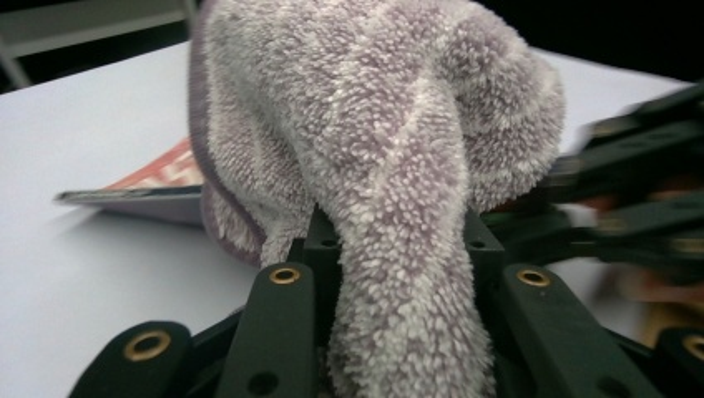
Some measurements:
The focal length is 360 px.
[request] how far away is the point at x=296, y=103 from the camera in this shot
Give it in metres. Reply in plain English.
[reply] Measured from the camera, the point at x=296, y=103 is 0.09m away.
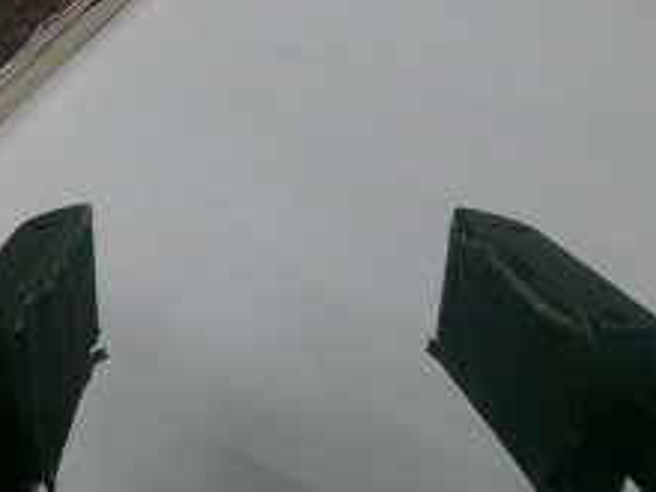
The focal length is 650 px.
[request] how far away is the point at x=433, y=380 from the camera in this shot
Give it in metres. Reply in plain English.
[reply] Measured from the camera, the point at x=433, y=380 is 0.15m away.
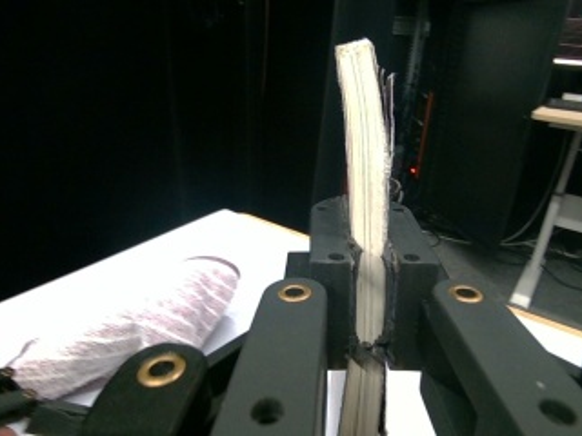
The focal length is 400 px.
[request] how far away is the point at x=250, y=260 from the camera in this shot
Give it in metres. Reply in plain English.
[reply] Measured from the camera, the point at x=250, y=260 is 0.53m away.
